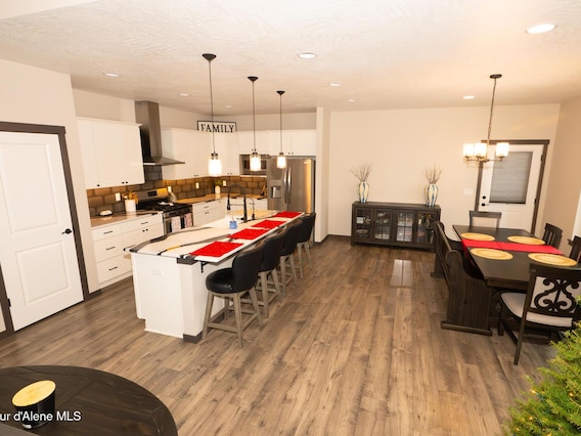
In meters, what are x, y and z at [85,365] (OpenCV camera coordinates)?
(-1.87, 1.35, 2.92)

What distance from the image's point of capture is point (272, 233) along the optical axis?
14.1 ft

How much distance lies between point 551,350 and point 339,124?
17.1ft

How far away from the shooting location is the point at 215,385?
2652mm

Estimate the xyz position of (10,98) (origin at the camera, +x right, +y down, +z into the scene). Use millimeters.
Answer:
(-2897, -1238, 3347)

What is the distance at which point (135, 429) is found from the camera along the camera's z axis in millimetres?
1170

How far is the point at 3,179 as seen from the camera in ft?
11.0

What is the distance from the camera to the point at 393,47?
2.59m

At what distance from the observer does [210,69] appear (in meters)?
3.36

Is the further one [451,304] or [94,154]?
[94,154]

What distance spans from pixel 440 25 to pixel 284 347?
306 cm

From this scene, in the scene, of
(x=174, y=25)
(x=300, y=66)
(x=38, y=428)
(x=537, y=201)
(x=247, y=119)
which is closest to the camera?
(x=38, y=428)

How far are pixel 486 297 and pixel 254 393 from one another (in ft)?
8.47

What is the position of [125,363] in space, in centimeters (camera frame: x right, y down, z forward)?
(-152, 135, 294)

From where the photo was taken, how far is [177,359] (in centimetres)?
299

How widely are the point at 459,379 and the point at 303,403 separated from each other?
1391mm

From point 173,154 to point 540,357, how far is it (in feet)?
20.4

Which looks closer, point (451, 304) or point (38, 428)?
point (38, 428)

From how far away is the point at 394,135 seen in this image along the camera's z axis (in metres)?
6.32

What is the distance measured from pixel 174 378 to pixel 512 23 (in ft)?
12.4

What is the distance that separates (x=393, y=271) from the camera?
5.14 metres

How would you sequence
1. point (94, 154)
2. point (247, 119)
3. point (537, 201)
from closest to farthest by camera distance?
point (94, 154), point (537, 201), point (247, 119)
